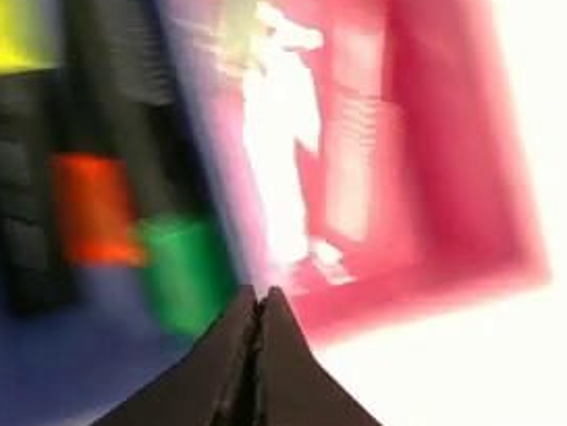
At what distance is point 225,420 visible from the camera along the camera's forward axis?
0.290ft

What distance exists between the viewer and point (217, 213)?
244 millimetres

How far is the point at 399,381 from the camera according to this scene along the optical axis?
29.4 centimetres

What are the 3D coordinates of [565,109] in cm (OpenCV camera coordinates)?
(10.5, -3.8, 30.0)

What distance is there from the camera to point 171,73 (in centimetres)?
24.1

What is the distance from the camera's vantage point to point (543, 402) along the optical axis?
12.10 inches

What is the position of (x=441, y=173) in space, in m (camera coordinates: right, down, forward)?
(0.050, -0.013, 0.258)

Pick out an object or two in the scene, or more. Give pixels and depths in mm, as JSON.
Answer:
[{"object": "pink tray", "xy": [464, 100], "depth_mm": 231}]

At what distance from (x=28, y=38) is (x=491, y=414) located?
209mm

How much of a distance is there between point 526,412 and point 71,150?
0.192m

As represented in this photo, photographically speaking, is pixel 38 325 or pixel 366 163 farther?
pixel 366 163

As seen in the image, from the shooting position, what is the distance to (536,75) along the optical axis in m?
0.296

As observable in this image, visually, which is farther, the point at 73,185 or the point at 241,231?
the point at 73,185

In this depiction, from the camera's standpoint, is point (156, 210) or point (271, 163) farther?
point (271, 163)

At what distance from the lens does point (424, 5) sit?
235 millimetres

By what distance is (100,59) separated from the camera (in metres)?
0.239

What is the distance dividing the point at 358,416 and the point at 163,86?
169 millimetres

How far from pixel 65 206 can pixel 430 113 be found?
0.115 metres
